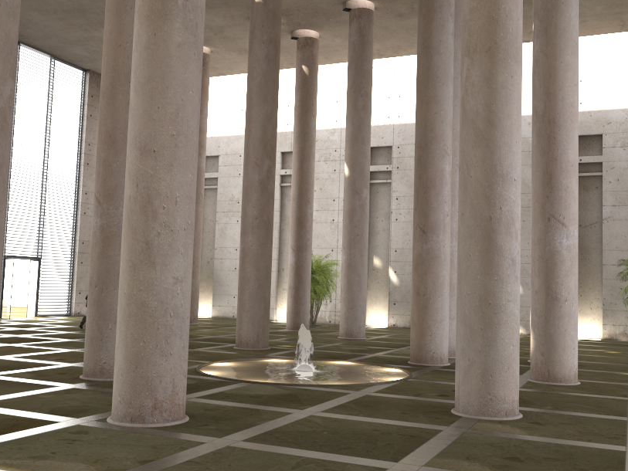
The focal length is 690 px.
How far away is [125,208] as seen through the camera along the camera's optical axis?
7710 millimetres

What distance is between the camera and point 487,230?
27.8 feet

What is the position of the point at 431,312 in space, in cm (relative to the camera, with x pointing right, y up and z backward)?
(243, -159, -1409)

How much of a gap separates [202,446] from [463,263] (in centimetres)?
399

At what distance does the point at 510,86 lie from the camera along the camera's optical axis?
862 centimetres

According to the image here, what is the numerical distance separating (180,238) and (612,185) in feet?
67.4

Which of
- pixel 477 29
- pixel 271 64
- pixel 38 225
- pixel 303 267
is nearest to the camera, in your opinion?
pixel 477 29

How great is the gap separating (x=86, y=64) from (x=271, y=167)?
1584cm

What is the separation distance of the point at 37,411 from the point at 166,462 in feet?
9.29

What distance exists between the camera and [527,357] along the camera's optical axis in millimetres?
16274

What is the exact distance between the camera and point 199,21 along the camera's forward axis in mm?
7956

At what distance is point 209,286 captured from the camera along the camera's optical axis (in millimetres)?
31248

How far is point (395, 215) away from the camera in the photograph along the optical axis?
2753 cm

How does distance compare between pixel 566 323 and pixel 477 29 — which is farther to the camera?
pixel 566 323

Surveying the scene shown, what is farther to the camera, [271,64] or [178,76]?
[271,64]

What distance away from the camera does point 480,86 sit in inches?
341

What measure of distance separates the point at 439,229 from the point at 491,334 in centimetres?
603

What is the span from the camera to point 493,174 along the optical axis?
8.51 metres

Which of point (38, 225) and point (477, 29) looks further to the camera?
point (38, 225)

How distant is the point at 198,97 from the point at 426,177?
291 inches

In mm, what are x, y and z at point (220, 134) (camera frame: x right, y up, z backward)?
(-4267, 4611, -31441)

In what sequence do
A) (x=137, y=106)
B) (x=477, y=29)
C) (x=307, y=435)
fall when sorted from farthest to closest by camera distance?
1. (x=477, y=29)
2. (x=137, y=106)
3. (x=307, y=435)

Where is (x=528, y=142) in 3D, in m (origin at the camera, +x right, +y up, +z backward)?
(8.08, 3.50, -25.51)
